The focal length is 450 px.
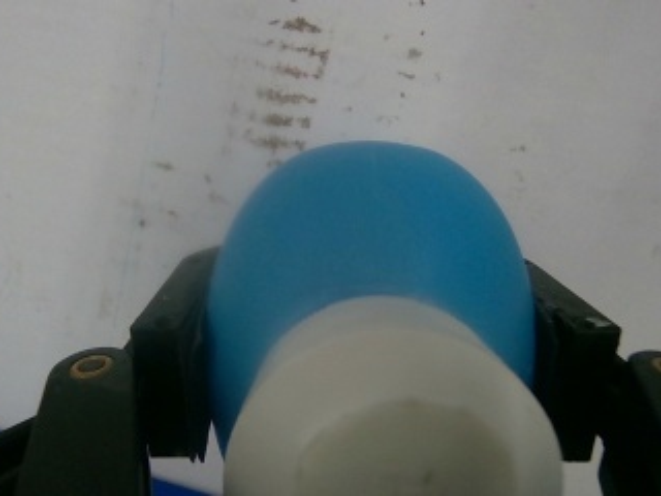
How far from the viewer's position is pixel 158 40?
21.2cm

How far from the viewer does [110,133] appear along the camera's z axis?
0.219 meters

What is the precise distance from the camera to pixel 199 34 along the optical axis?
8.32 inches

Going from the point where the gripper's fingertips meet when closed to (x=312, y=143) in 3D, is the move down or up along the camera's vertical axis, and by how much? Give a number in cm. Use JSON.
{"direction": "up", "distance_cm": 5.9}

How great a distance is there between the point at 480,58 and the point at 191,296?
0.189 m

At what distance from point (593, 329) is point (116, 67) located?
0.227m

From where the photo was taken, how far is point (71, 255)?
23.0cm

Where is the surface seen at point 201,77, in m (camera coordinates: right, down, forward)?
(-0.063, -0.083, 0.215)

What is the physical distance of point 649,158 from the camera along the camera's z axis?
0.728 ft

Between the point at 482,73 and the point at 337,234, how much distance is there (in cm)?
17.3

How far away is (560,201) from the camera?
8.87 inches

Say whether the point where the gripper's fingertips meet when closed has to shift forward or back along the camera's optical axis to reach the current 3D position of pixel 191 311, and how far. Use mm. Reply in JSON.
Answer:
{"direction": "back", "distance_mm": 34}

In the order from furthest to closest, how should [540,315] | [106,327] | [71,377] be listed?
1. [106,327]
2. [540,315]
3. [71,377]

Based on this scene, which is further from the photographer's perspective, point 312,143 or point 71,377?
point 312,143

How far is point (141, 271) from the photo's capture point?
0.231 m

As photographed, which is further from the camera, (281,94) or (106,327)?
(106,327)

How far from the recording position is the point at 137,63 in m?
0.214

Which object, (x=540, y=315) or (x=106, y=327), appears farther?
(x=106, y=327)

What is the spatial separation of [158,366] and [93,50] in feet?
0.663

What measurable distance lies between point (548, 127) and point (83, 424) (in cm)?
22.7

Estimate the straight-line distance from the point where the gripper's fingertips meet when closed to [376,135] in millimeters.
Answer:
124

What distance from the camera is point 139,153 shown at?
0.221 m

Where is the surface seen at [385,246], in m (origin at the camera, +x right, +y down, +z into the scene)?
(0.009, 0.000, 0.076)

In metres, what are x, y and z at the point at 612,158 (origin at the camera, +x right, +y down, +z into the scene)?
(0.136, -0.043, 0.222)

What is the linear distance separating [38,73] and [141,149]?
0.063 m

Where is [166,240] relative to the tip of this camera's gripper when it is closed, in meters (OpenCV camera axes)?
(-0.089, -0.011, 0.114)

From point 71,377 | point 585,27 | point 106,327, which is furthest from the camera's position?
point 106,327
